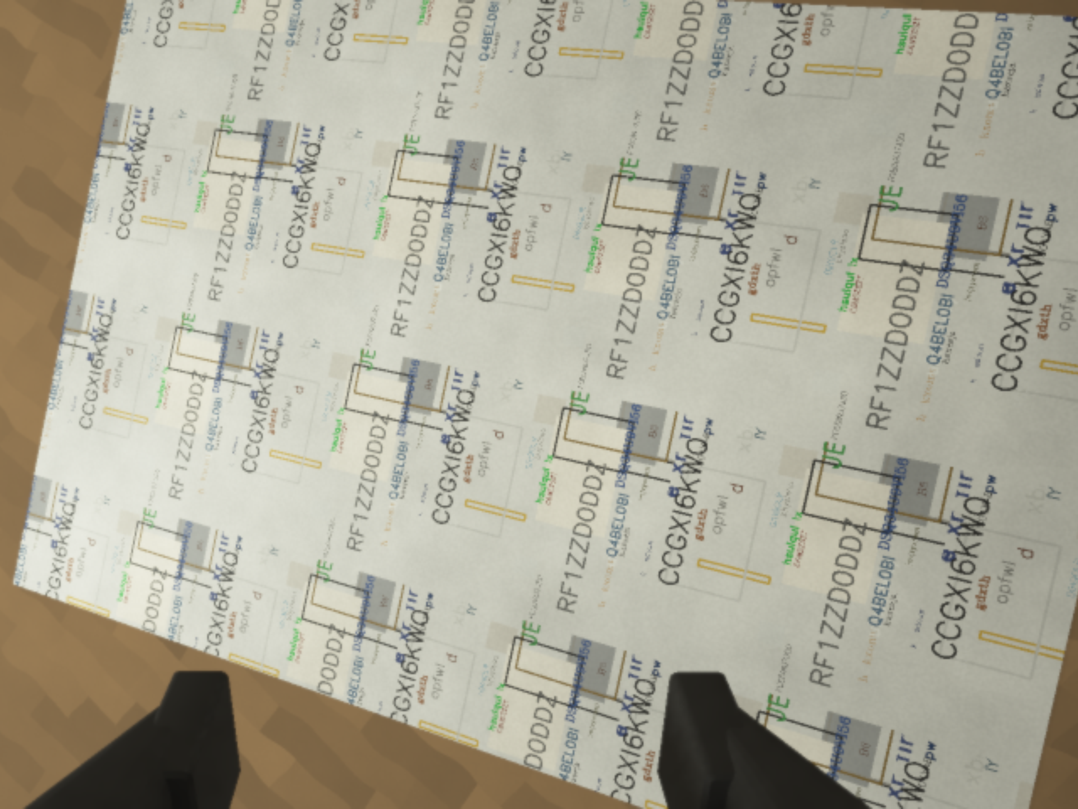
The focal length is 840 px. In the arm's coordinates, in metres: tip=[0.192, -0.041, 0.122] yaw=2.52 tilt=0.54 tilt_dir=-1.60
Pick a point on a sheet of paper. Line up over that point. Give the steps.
Sheet of paper: pixel (612, 366)
Going straight down, the gripper lands at: (600, 571)
Error right in the image: about 0.004 m
Error up in the image: about 0.055 m
Image right, in the arm's axes = (cos(yaw), sin(yaw)) = (cos(2.52), sin(2.52)) = (-0.813, 0.582)
Image up, in the arm's axes = (-sin(yaw), cos(yaw)) = (-0.582, -0.813)
Move = error right * image right + error up * image up = 0.004 * (-0.813, 0.582) + 0.055 * (-0.582, -0.813) = (-0.035, -0.042) m
Target = tip + move = (0.192, -0.041) + (-0.035, -0.042) = (0.157, -0.083) m
Distance to move = sqrt((-0.035)^2 + (-0.042)^2) = 0.055 m
Lined up to begin with (within 0.02 m)? 0.055 >= 0.02, so no
